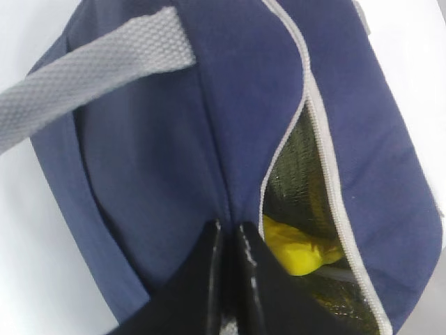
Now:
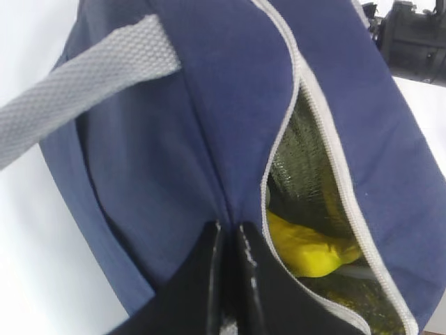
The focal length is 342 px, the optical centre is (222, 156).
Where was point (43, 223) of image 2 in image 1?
[27, 207]
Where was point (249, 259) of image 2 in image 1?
on the gripper
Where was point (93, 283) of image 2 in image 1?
[74, 270]
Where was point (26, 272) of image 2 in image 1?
[7, 255]
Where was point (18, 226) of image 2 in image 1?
[2, 208]
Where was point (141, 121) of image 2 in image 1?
[138, 112]
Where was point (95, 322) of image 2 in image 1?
[74, 309]
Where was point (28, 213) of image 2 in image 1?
[12, 196]
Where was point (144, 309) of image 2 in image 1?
on the gripper
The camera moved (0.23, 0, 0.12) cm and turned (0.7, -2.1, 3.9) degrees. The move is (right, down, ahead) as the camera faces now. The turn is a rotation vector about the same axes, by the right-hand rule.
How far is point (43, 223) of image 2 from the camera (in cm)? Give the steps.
In image 1: (27, 207)
Lens distortion: small
Without the rotation = (27, 207) rotated by (-0.7, 2.1, -3.9) degrees = (47, 223)
Disparity in x = 47 − 43 = 4 px, too small to triangulate
Depth by eye ≈ 24.9 cm
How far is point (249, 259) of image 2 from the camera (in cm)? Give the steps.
In image 1: it moves with the camera, so can't triangulate
Depth by eye ≈ 9.1 cm
